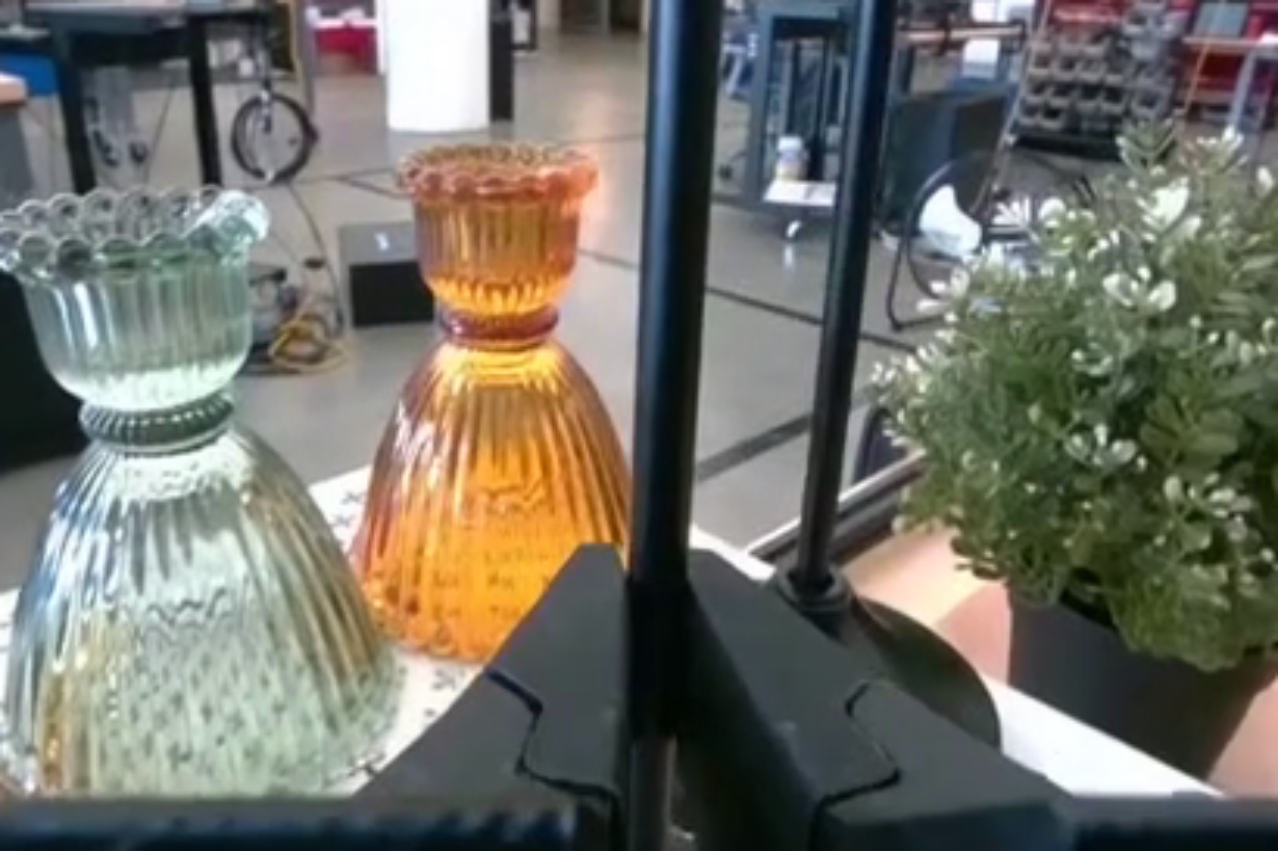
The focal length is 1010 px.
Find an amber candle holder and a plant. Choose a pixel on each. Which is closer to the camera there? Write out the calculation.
Amber candle holder: pixel (503, 472), depth ≈ 19.4 cm
Plant: pixel (1223, 431), depth ≈ 25.6 cm
Depths: 19.4 < 25.6
Closer: amber candle holder
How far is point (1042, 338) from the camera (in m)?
0.288
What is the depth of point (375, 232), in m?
3.474
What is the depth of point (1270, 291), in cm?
25.7
